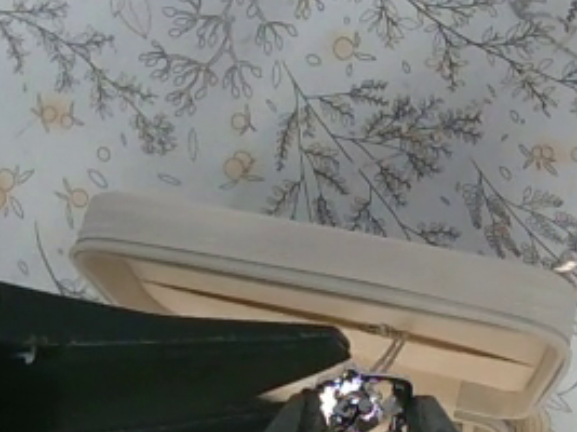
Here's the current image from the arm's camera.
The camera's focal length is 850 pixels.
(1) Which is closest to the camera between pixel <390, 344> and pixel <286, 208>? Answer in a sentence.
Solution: Of pixel <390, 344> and pixel <286, 208>, nearest the camera position is pixel <390, 344>.
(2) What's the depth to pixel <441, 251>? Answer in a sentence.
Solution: In camera coordinates, pixel <441, 251> has a depth of 24.3 cm.
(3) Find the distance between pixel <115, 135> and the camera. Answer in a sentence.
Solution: By my estimate, pixel <115, 135> is 39.0 cm from the camera.
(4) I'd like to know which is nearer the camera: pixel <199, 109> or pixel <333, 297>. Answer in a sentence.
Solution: Between pixel <199, 109> and pixel <333, 297>, the one that comes first in depth is pixel <333, 297>.
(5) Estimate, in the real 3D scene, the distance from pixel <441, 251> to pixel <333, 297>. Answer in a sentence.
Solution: Going straight from pixel <441, 251> to pixel <333, 297> covers 3.4 cm.
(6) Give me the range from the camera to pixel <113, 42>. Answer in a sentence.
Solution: Pixel <113, 42> has a depth from the camera of 39.2 cm.
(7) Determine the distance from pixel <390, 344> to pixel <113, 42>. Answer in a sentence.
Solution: Pixel <390, 344> and pixel <113, 42> sit about 18.8 cm from each other.
